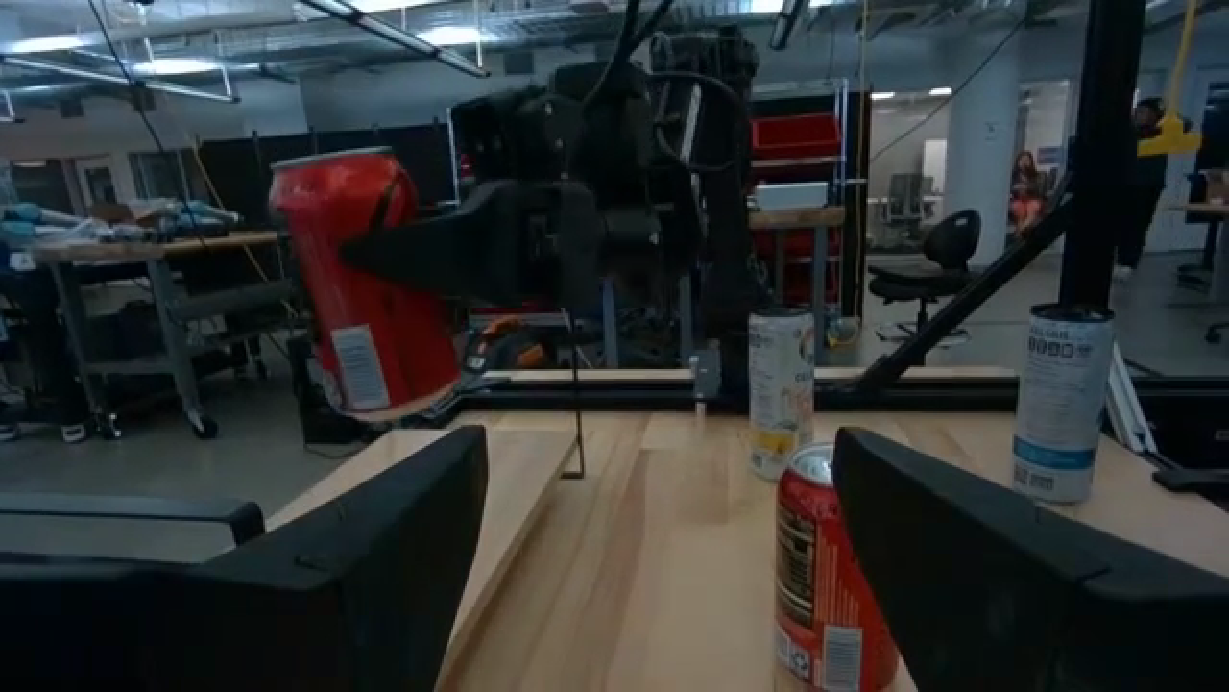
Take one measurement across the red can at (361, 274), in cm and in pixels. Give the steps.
Actual size ≈ 12.5 cm
Endpoints: (332, 153), (396, 417)
Apparent size = √((396 − 332)² + (417 − 153)²) = 272 px
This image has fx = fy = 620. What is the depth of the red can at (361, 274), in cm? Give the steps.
Depth = focal length × actual size / apparent size = 620 × 12.5 / 272 = 28.5 cm
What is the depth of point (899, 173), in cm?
463.2
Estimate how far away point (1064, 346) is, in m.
0.466
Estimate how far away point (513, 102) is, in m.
0.322
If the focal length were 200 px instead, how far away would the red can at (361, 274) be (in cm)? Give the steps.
Depth = focal length × actual size / apparent size = 200 × 12.5 / 272 = 9.2 cm
